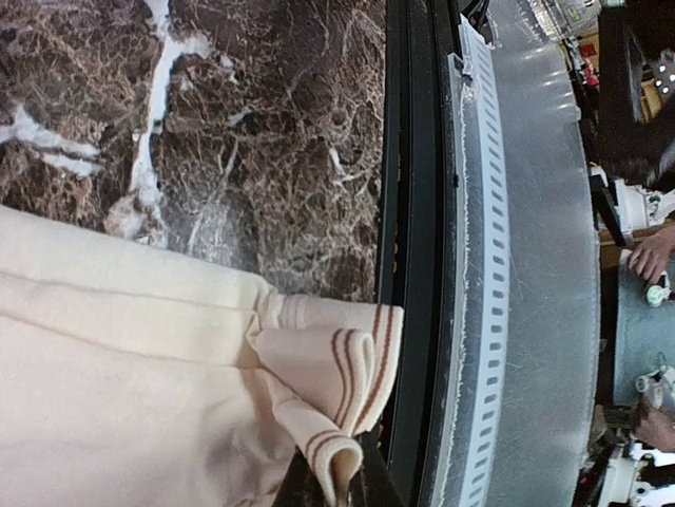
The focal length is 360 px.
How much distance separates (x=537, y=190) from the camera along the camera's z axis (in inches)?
11.19

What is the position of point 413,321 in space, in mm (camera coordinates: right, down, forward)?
(39, 30, 161)

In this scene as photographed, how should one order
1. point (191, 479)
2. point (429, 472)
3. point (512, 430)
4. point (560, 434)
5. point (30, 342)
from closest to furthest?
1. point (30, 342)
2. point (191, 479)
3. point (429, 472)
4. point (512, 430)
5. point (560, 434)

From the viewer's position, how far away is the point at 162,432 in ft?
0.284

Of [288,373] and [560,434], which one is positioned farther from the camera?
[560,434]

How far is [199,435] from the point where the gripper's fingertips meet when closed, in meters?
0.040

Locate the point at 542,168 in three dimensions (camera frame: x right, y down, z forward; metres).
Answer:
(0.211, -0.085, 0.308)

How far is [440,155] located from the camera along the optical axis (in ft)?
0.616

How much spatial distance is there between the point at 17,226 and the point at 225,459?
0.089 metres

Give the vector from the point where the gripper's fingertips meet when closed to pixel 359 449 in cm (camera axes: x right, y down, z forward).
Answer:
(0.5, -1.0, -1.8)

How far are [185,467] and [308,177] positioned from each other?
106 millimetres

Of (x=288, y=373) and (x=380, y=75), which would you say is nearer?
(x=288, y=373)

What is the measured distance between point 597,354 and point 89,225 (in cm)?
64.0

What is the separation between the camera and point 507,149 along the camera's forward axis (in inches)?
9.81

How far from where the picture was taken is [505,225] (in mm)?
227

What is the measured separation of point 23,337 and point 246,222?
0.246ft

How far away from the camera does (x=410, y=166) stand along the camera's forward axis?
170 mm

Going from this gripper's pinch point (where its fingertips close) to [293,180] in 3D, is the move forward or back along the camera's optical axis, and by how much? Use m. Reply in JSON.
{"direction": "forward", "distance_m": 0.034}

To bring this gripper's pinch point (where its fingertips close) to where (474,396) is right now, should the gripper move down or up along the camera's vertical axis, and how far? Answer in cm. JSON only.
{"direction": "down", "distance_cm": 2.6}

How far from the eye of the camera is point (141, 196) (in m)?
0.092

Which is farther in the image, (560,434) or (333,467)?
(560,434)

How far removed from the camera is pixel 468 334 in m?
0.183

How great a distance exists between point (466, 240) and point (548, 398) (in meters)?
0.213

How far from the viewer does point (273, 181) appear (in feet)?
0.396

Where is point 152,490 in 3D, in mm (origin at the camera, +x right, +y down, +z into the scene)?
(-52, 69, 82)

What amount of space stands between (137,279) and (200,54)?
7.8 cm

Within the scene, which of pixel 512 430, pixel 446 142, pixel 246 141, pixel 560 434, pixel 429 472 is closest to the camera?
pixel 246 141
